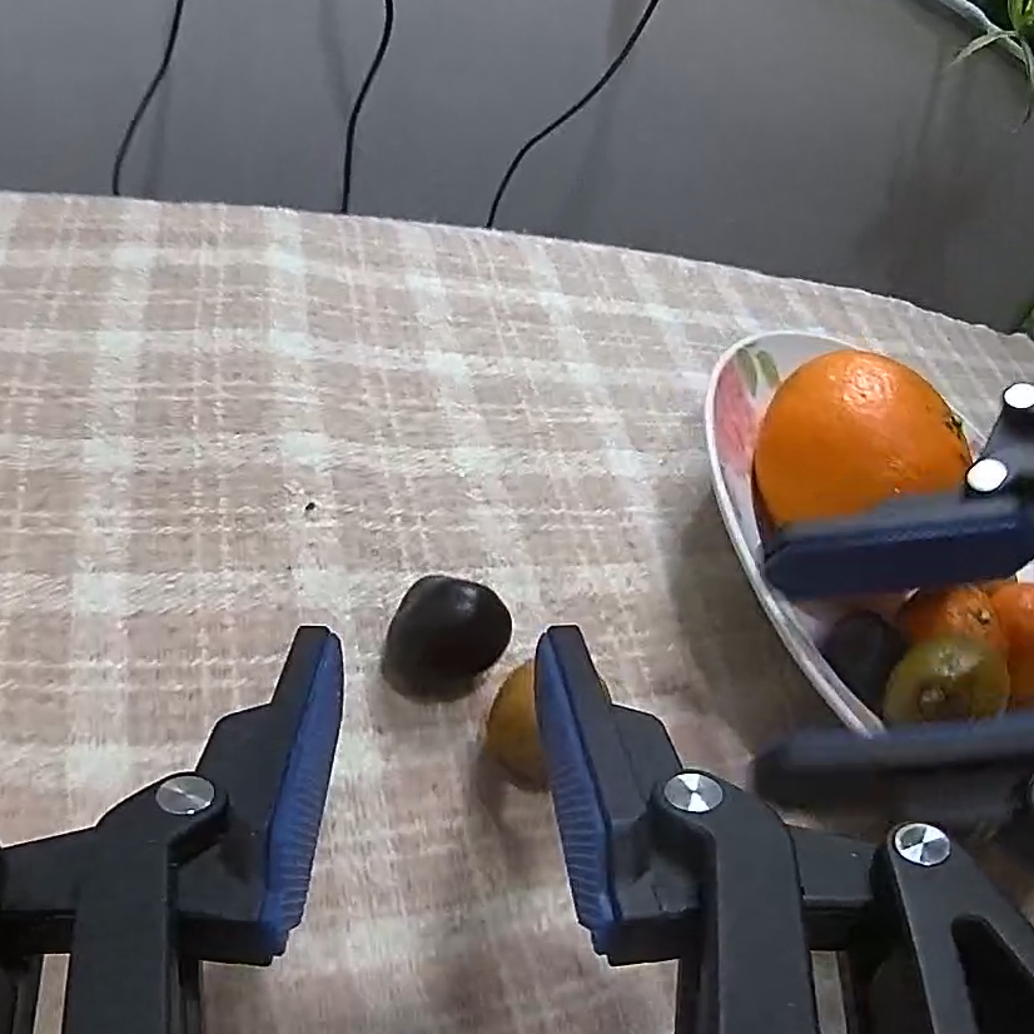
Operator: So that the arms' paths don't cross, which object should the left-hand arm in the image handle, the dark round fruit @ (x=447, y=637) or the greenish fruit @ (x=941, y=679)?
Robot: The dark round fruit
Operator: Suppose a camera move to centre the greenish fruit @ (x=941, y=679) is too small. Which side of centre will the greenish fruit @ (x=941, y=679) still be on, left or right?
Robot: Right
